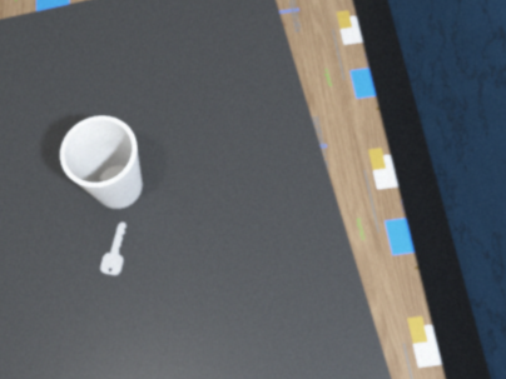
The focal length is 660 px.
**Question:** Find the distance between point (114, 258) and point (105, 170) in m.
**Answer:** 0.09 m

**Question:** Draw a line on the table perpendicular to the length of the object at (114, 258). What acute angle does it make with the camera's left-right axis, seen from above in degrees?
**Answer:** 13°

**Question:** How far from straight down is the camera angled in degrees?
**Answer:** 20°

